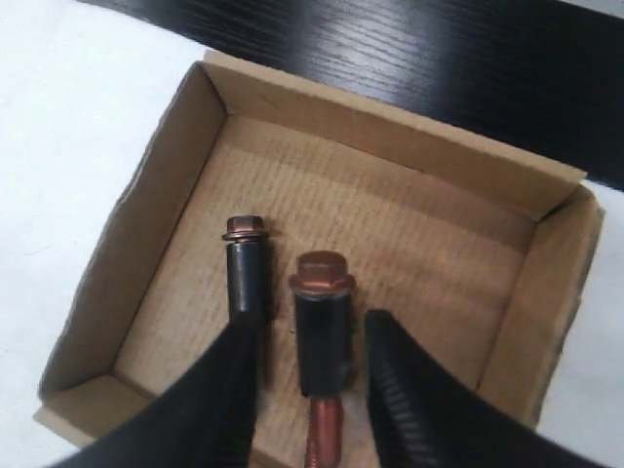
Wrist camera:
Q: How far do you reckon pixel (52, 141) is from pixel (166, 68)?
A) 4.1 inches
B) 2.8 inches
A: B) 2.8 inches
Q: What's the distance from my viewpoint to pixel (52, 141)?
A) 17.1 inches
B) 9.9 inches
A: B) 9.9 inches
Q: Which sits further from the lens, pixel (605, 139) or pixel (404, 348)?
A) pixel (605, 139)
B) pixel (404, 348)
A: A) pixel (605, 139)
Q: Please identify which of pixel (535, 305) and pixel (155, 190) is nearest the camera.
A) pixel (155, 190)
B) pixel (535, 305)
A: B) pixel (535, 305)
Q: Which is closer to where the photo was taken from, pixel (166, 68) or pixel (453, 254)?
A) pixel (453, 254)
B) pixel (166, 68)
A: A) pixel (453, 254)
Q: Could you work out the distance between pixel (535, 305) and pixel (155, 190)?
A) 6.3 inches
B) 3.5 inches
C) 11.2 inches
D) 19.8 inches
A: A) 6.3 inches
